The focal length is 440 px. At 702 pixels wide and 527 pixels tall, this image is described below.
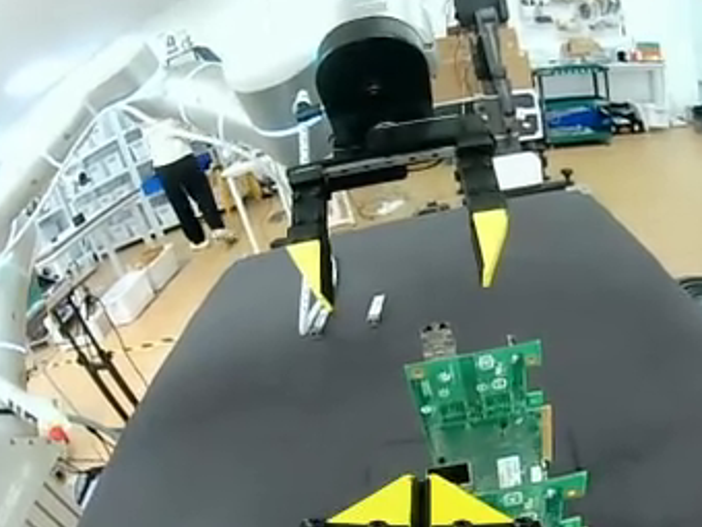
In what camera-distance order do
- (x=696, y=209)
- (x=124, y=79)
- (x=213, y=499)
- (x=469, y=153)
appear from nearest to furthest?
(x=469, y=153)
(x=213, y=499)
(x=124, y=79)
(x=696, y=209)

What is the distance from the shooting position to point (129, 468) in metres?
0.407

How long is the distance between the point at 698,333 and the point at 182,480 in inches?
20.84

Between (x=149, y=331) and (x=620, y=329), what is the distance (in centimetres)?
280.7

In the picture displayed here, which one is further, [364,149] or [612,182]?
[612,182]

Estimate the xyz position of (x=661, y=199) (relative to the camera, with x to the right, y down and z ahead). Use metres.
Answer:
(1.782, -0.444, 2.072)

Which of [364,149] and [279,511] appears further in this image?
[279,511]

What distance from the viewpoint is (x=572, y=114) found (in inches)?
128.14

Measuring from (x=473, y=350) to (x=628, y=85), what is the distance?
428.2 centimetres

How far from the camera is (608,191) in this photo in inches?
92.39

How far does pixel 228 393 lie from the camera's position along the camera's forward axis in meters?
0.472

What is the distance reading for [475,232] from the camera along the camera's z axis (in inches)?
9.17

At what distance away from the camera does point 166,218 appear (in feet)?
15.100

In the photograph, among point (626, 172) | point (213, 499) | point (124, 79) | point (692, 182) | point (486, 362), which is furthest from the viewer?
point (626, 172)

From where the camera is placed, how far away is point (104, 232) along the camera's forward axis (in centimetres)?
397.3

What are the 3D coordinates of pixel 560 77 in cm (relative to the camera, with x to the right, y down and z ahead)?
(179.2, -176.7, 338.6)

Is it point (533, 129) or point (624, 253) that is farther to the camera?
point (533, 129)

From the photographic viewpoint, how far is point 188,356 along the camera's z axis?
57.7 cm

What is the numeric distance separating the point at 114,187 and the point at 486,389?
5313mm

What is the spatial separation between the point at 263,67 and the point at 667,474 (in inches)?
19.06

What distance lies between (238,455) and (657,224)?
2.275 metres

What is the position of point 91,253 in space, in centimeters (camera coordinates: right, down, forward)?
(-327.2, -23.8, 477.9)

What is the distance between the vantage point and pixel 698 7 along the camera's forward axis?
277.8 centimetres
